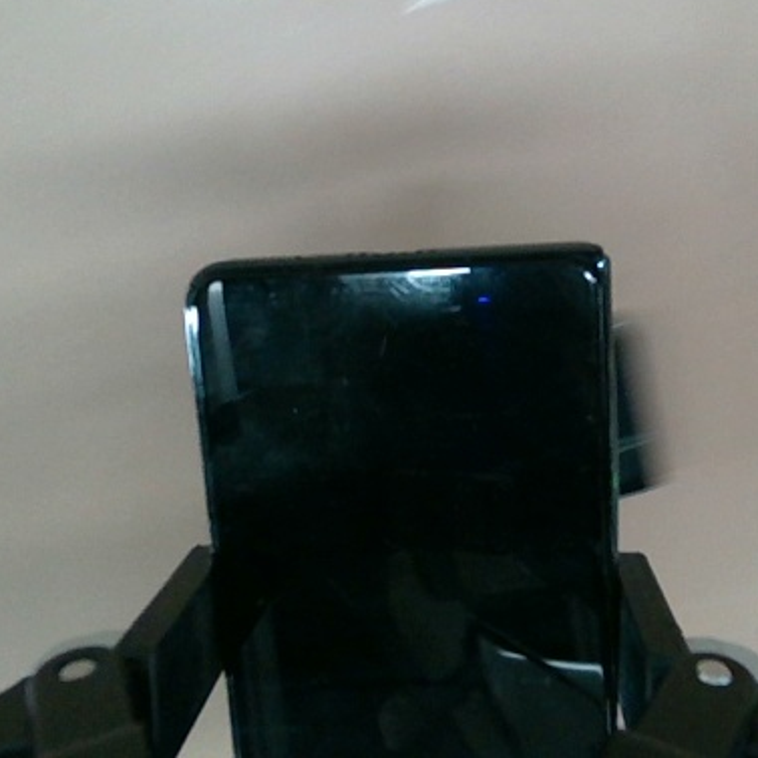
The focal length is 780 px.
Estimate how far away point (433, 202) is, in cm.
31.3
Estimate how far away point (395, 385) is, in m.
0.128
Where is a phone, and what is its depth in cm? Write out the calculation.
Location: (407, 411)
Edge pixels: (210, 514), (616, 498)
Span in the image = √((616 - 210)² + (514 - 498)²) = 406 px
Actual span ≈ 6.9 cm
Depth = focal length · actual span / span in the image = 780 · 6.9 / 406 = 13.3 cm
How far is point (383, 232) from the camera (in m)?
0.314
